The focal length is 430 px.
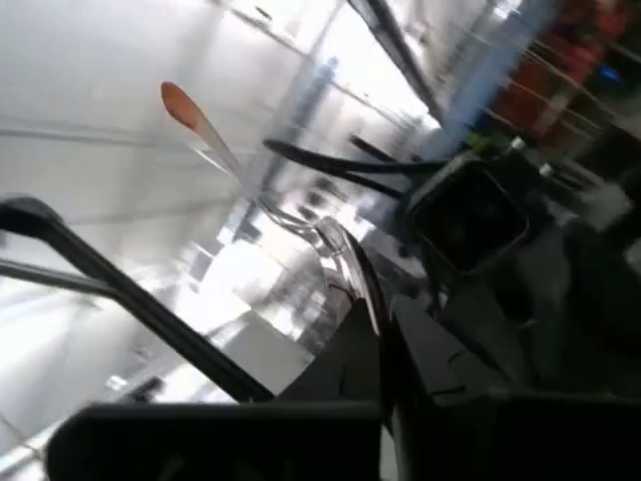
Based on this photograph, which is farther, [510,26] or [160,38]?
[510,26]

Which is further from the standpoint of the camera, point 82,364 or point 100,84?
point 82,364

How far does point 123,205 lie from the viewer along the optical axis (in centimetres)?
263.8

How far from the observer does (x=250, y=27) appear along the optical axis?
104.36 inches

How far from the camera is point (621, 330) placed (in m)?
0.152

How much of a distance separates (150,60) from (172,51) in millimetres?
146

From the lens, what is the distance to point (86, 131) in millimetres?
2127

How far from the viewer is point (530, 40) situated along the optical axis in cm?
348.6

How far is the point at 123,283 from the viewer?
694mm

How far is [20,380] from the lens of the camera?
275.4 cm

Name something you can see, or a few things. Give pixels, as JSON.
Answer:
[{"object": "silver shaft", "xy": [331, 251]}]

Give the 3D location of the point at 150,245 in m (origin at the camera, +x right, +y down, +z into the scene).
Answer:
(-1.196, 0.034, 3.057)

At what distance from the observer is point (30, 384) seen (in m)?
2.845

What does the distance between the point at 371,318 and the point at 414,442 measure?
0.026 m

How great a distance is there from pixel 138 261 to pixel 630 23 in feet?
13.566

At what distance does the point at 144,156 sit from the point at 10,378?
5.295 ft

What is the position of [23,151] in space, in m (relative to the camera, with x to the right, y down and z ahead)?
(-1.316, -0.393, 1.930)

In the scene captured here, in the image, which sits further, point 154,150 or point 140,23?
point 154,150
